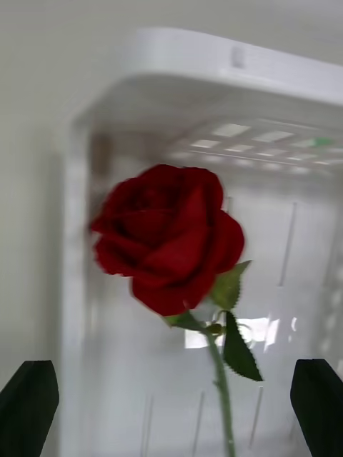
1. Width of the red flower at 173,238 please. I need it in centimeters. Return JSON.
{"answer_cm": 8.0}
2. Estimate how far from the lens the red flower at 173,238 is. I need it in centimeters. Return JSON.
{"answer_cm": 14.7}
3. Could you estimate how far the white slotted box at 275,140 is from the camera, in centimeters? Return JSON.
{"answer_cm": 16.5}
